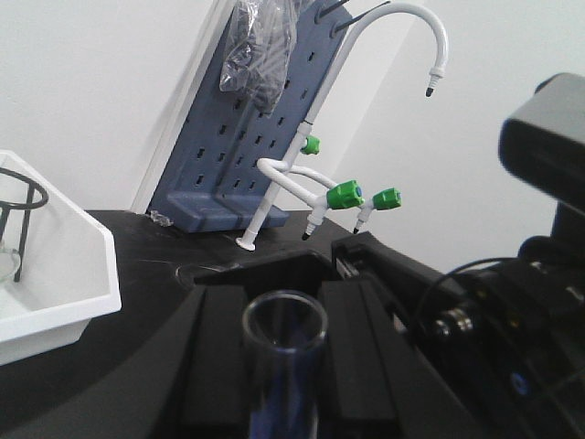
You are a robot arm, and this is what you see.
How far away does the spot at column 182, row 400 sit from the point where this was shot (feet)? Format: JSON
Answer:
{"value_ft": 0.3}
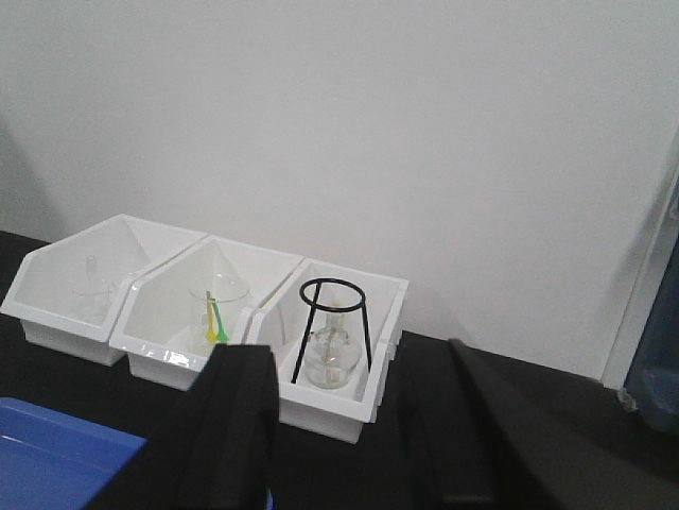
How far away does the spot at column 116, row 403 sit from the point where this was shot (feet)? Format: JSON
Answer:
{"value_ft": 1.9}
